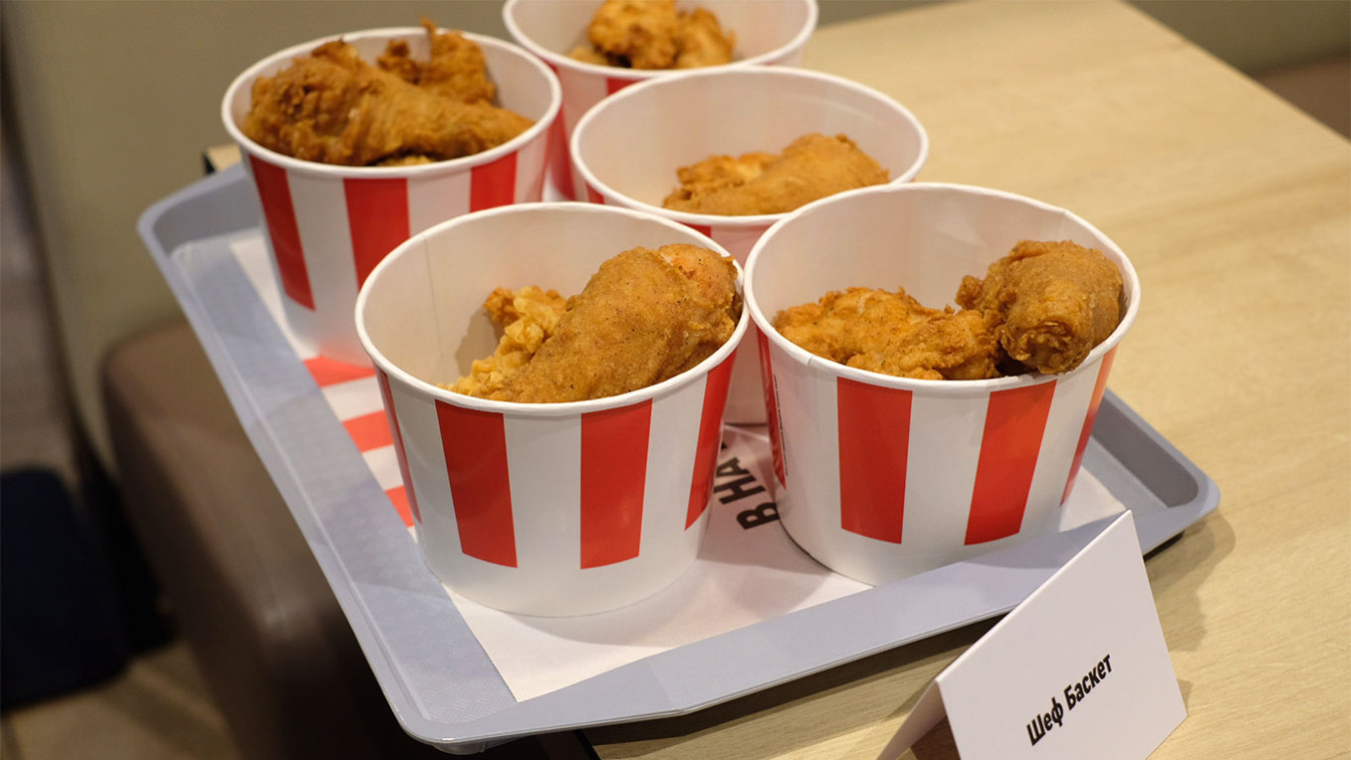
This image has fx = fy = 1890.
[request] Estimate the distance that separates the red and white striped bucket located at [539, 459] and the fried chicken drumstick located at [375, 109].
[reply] They're about 222 mm apart.
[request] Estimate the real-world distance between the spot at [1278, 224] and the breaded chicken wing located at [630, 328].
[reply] roughly 411 mm
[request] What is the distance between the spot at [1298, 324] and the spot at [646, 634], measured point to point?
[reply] About 353 mm apart.
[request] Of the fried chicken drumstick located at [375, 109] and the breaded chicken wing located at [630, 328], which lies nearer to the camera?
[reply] Closer: the breaded chicken wing
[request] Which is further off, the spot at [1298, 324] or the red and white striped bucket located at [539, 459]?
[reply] The spot at [1298, 324] is further.
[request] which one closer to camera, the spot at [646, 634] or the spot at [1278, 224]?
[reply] That would be the spot at [646, 634].
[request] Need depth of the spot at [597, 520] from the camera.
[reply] About 660 mm.
